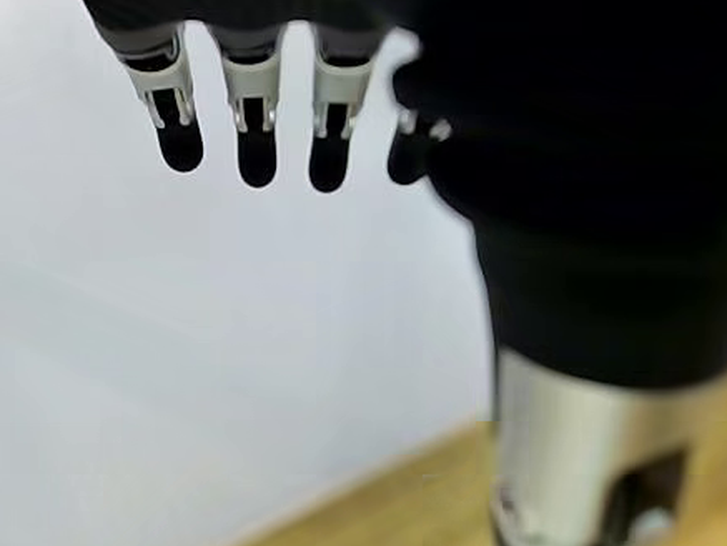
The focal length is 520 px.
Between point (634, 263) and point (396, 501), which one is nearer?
point (634, 263)

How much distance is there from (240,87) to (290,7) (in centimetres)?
8.5

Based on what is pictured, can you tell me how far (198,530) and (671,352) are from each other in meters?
0.20

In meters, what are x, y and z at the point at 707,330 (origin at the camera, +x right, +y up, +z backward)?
(0.041, -0.007, -0.065)

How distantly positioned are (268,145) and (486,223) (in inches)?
5.03

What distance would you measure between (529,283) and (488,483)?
177 millimetres

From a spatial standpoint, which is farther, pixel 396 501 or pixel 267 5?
pixel 396 501

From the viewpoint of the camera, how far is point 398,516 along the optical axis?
0.21 m

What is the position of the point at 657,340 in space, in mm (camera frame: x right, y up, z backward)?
(35, -8, -65)

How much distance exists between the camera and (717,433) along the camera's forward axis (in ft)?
0.68

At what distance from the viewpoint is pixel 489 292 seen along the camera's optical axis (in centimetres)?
7.3

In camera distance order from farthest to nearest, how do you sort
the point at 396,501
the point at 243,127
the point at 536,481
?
the point at 396,501 > the point at 243,127 > the point at 536,481

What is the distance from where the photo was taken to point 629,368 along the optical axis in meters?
0.07

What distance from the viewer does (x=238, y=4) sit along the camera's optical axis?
74 mm

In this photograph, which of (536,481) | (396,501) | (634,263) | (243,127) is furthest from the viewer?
(396,501)

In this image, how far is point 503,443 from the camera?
0.269 ft

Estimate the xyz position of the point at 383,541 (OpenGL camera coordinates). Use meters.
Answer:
(0.008, -0.105, -0.204)

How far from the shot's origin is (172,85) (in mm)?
139

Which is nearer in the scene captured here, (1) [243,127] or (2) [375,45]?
(2) [375,45]

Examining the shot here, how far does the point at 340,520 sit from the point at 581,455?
0.16 m

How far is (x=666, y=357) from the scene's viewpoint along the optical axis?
6.6 cm

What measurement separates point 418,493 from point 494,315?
0.17m

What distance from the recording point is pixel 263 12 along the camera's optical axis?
76 mm
